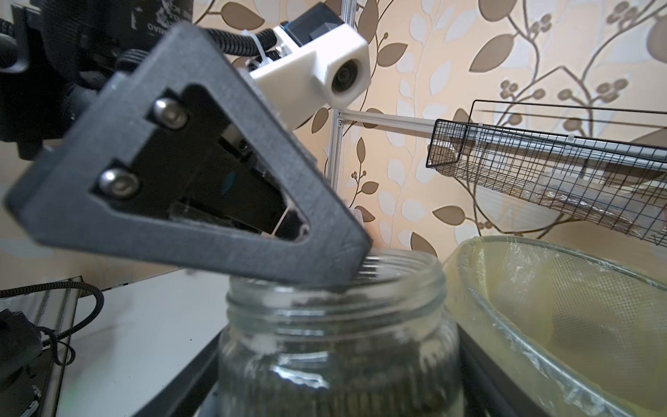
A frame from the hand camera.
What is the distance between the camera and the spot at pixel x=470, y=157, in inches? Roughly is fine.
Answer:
22 in
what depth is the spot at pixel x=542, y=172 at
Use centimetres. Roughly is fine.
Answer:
46 cm
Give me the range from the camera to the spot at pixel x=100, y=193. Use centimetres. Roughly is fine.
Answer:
6 cm
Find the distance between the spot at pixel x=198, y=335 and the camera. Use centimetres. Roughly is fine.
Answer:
48 cm
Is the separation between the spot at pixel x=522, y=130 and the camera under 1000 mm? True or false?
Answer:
true
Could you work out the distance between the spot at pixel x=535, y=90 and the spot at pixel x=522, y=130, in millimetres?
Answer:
82 mm
